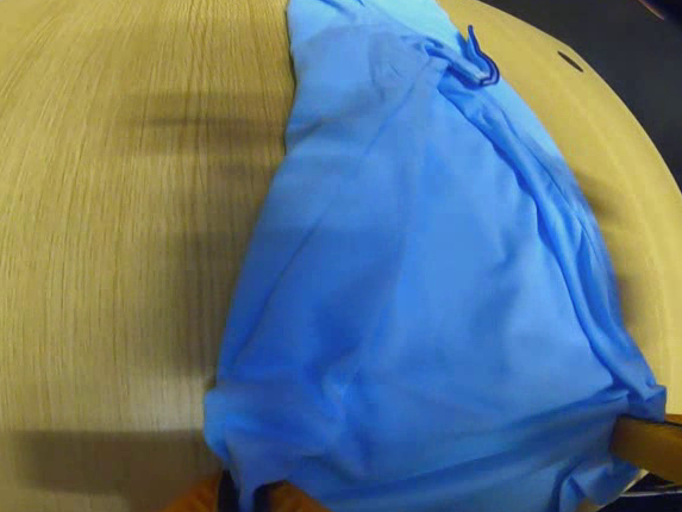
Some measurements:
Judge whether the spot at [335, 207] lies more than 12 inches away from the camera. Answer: no
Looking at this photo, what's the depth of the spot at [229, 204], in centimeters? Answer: 16.8 centimeters
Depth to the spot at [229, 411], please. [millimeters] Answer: 124 millimeters
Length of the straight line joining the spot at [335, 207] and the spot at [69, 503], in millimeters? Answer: 188 millimeters
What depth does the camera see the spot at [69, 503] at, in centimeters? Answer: 9.3 centimeters
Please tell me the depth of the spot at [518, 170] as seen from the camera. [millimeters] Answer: 235 millimeters
